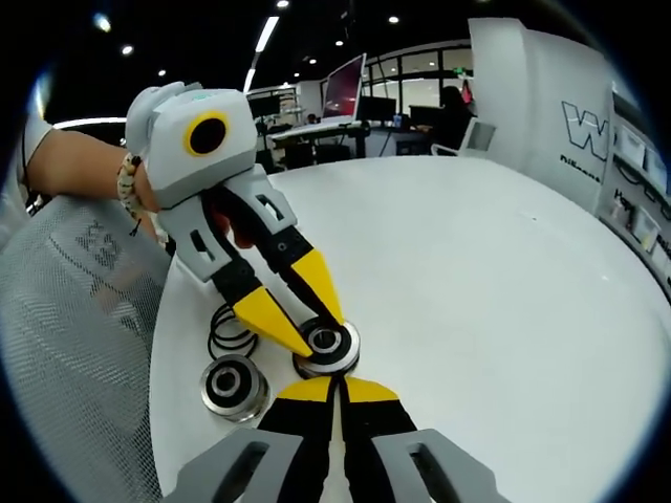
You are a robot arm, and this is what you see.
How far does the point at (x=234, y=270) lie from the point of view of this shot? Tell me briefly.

Looks like 11.3cm.

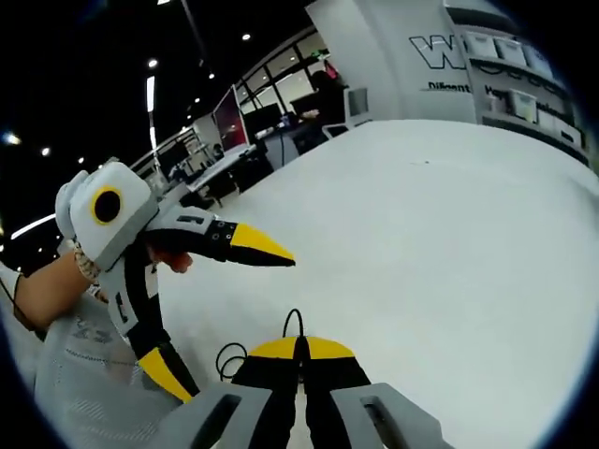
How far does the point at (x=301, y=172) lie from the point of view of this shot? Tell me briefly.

Looks like 55.2cm.

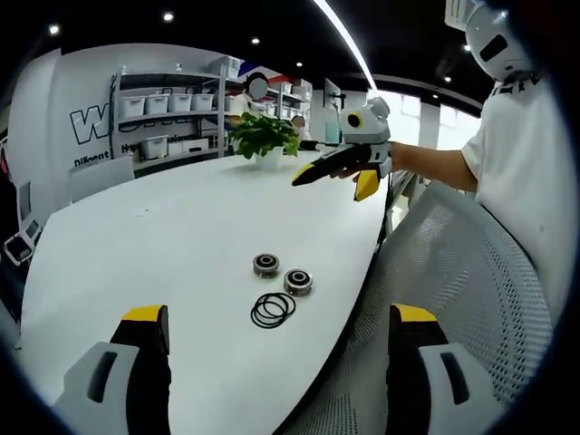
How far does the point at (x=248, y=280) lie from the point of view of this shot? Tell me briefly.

Looks like 27.9cm.

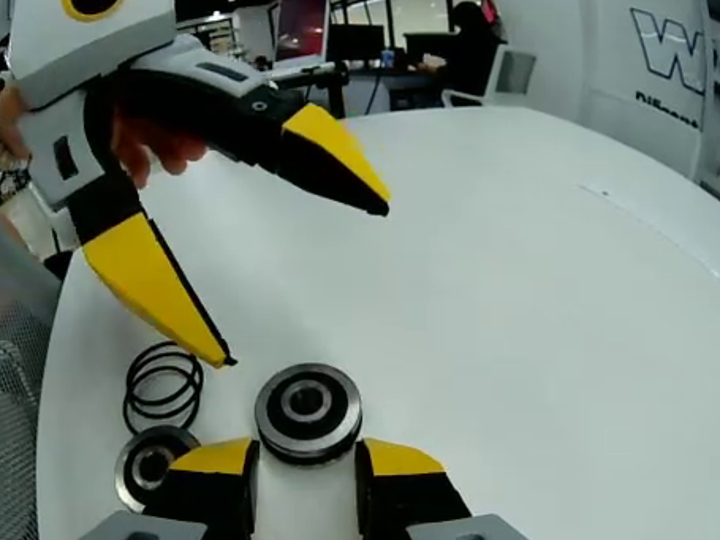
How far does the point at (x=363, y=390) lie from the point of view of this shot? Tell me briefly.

Looks like 14.9cm.

